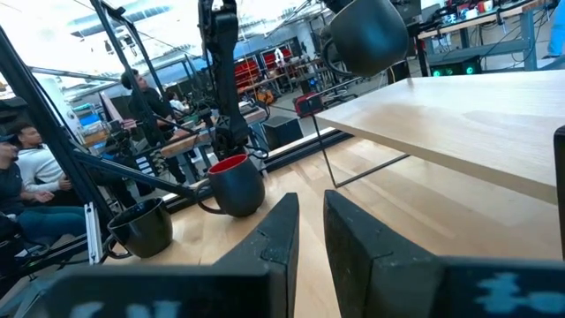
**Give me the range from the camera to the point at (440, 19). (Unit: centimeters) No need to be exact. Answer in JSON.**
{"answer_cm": 335}

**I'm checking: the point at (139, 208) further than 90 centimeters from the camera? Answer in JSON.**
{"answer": false}

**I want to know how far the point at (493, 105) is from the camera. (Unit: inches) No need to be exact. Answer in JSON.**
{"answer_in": 11}

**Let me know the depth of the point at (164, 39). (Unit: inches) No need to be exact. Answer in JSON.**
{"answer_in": 170}

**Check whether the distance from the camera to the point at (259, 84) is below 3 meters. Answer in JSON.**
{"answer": false}

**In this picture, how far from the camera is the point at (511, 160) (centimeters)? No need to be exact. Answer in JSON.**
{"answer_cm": 18}

